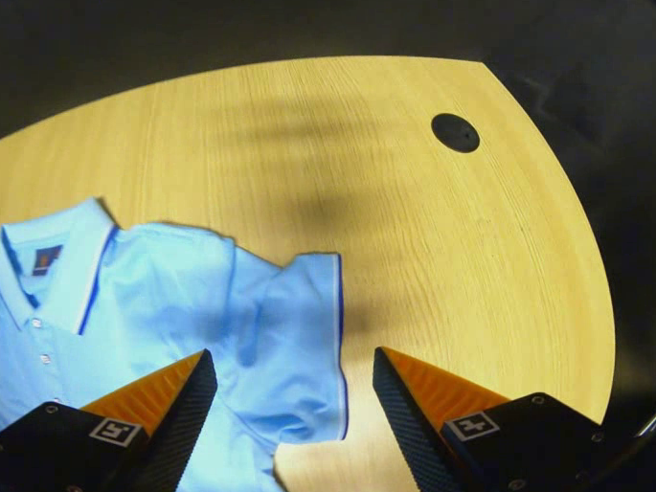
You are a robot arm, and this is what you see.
### Please compute the straight-line distance between the light blue shirt at (170, 321) and the wooden table at (438, 253).
[a] 29.2 cm [b] 20.2 cm
b

### Is the light blue shirt at (170, 321) at less than 43 cm from the camera?
[a] Yes [b] No
a

### how much deeper in the frame is point (439, 116) than point (451, 356)
[a] 32.3 cm [b] 8.2 cm [c] 16.3 cm [d] 64.0 cm
b

### Can you tell how far the wooden table at (438, 253) is from the camera?
[a] 43.3 cm [b] 22.4 cm
b

### For point (72, 29) and point (369, 55), which is farther from the camera?
[a] point (72, 29) [b] point (369, 55)
b

### When you look at this picture and think about how far things are from the camera, which would you say is nearer, point (360, 445) or point (271, 170)?
[a] point (271, 170) [b] point (360, 445)
b

### Depth reading at point (223, 427)?
[a] 16.5 cm [b] 10.8 cm [c] 39.1 cm [d] 25.4 cm
a

